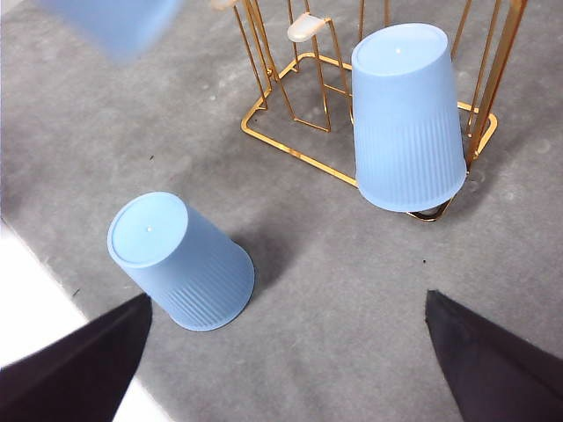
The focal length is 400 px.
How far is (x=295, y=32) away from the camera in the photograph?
267mm

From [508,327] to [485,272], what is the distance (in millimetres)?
43

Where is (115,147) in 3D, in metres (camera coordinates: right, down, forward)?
(-0.199, -0.072, 0.459)

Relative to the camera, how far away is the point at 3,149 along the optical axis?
0.500 meters

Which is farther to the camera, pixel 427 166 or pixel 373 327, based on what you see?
pixel 373 327

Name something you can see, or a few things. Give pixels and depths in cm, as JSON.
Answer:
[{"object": "standing cup", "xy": [180, 261], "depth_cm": 25.6}]

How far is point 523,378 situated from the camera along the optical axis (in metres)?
0.078

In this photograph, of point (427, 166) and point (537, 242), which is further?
point (537, 242)

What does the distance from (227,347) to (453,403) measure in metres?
0.169

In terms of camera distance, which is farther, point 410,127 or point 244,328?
point 244,328

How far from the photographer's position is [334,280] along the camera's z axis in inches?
12.87

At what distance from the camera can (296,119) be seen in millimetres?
422

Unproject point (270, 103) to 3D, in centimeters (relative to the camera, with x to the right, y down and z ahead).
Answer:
(-2.0, -11.9, 44.3)

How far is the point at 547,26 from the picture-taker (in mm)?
413

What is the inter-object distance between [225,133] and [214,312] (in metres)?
0.207

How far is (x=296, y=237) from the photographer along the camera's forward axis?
1.161 feet

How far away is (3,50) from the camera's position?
2.042 ft

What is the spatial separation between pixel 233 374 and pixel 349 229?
5.94 inches
